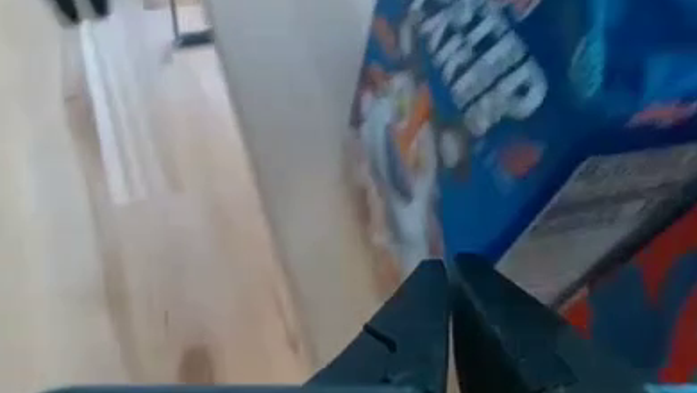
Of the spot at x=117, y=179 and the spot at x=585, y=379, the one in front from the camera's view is the spot at x=585, y=379.
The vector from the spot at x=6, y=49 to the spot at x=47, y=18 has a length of 3.6 centimeters.
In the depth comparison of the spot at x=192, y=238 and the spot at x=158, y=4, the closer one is the spot at x=192, y=238.
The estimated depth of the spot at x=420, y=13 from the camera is 11.4 centimeters.
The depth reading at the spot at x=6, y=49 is 38.6 centimeters.
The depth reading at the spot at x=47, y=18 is 40.5 centimeters.
